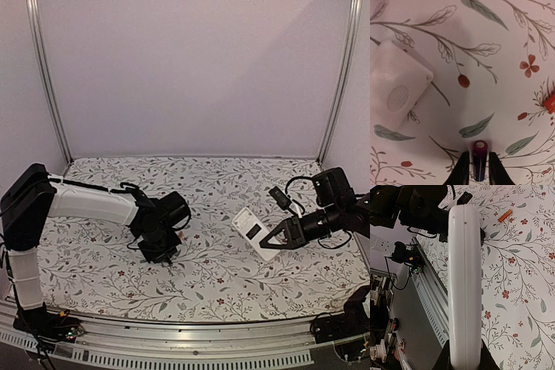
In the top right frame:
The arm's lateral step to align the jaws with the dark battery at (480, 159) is 0.1 cm to the right.
